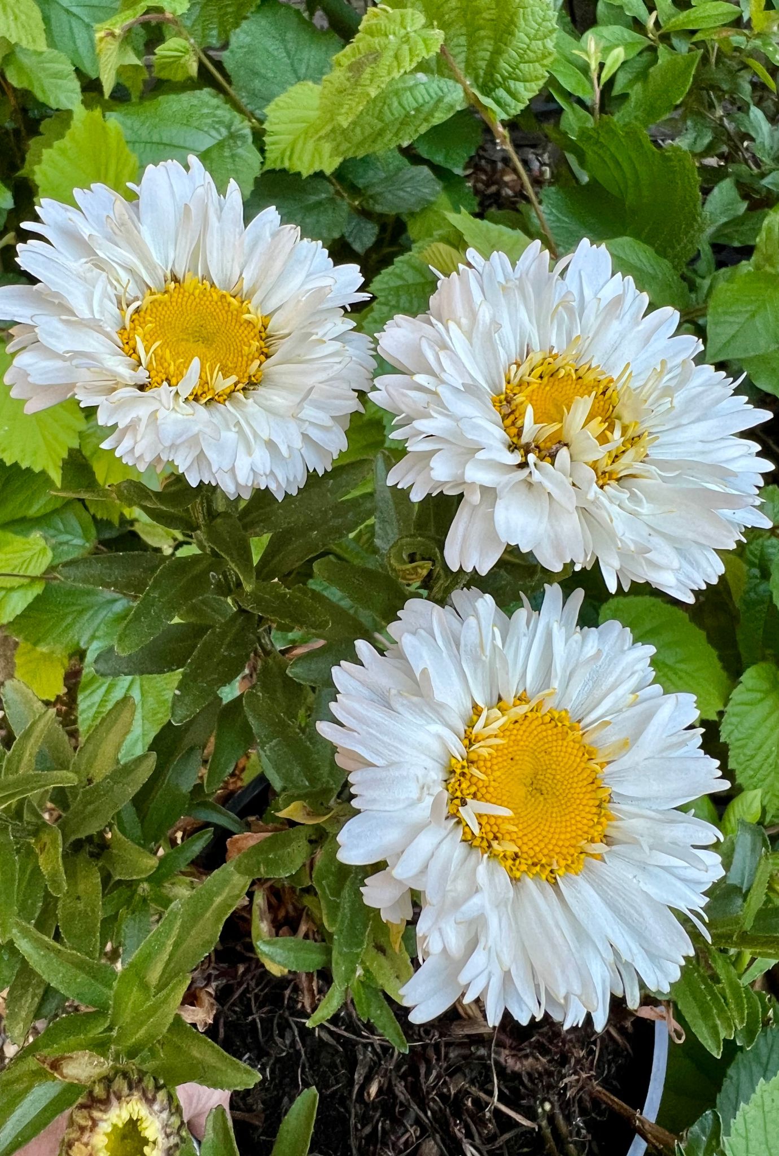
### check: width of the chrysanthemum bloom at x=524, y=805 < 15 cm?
Yep

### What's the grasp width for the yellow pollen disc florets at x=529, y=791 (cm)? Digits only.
3.2

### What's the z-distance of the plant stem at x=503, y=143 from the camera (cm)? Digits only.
26.5

